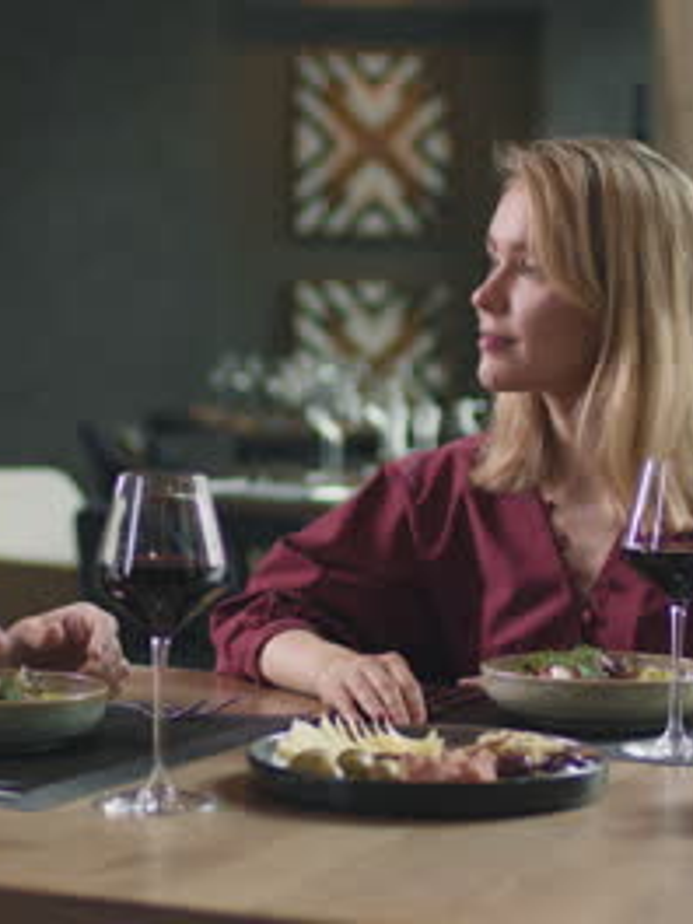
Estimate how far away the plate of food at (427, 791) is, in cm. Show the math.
Endpoints: (248, 758), (605, 780)
Physical span ≈ 29.3 cm
Apparent span = √((605 − 248)² + (780 − 758)²) = 358 px
Focal length ≈ 2320 px
Depth = focal length × physical span / apparent span = 2320 × 29.3 / 358 = 189.9 cm
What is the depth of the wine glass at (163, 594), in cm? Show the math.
Endpoints: (161, 472), (161, 816)
Physical span ≈ 28.5 cm
Apparent span = 816 − 472 = 344 px
Depth = focal length × physical span / apparent span = 2320 × 28.5 / 344 = 192.2 cm
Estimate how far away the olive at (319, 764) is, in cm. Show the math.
Endpoints: (288, 767), (343, 771)
Physical span ≈ 4.6 cm
Apparent span = √((343 − 288)² + (771 − 767)²) = 55 px
Depth = focal length × physical span / apparent span = 2320 × 4.6 / 55 = 194.0 cm
